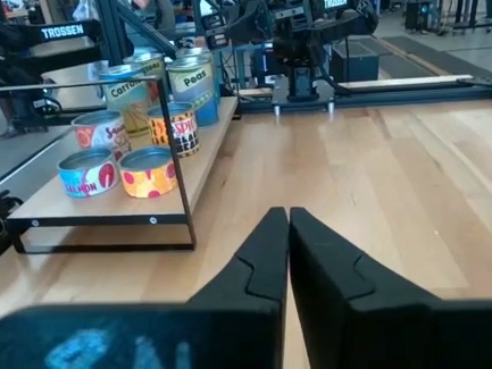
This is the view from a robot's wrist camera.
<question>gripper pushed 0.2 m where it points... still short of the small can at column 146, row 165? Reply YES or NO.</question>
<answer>YES</answer>
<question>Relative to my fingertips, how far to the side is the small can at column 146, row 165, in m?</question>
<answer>Seen from the wrist camera, the small can at column 146, row 165 is offset from the fingertips by 0.132 m left.</answer>
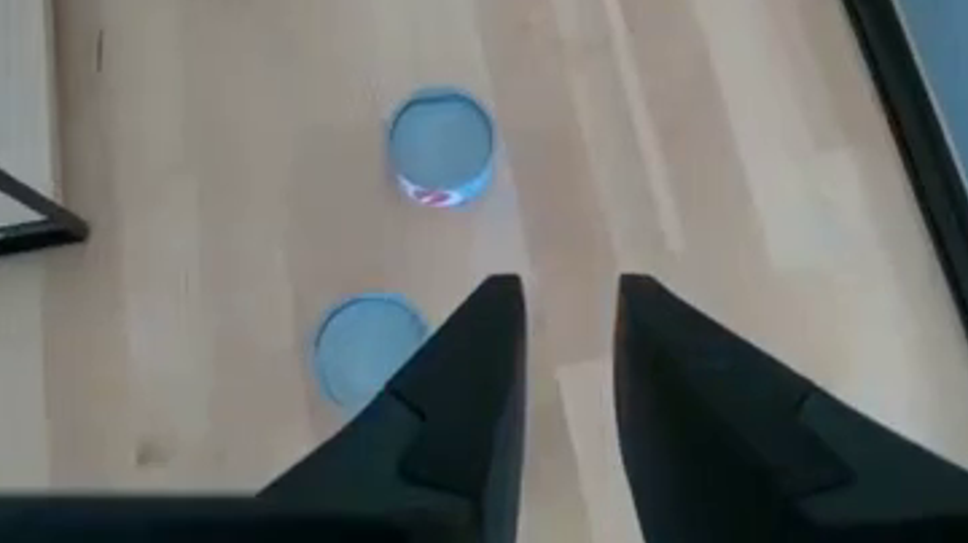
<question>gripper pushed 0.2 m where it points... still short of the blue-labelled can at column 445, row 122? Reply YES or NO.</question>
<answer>YES</answer>
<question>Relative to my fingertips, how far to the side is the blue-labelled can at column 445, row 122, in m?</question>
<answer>Seen from the wrist camera, the blue-labelled can at column 445, row 122 is offset from the fingertips by 0.027 m left.</answer>
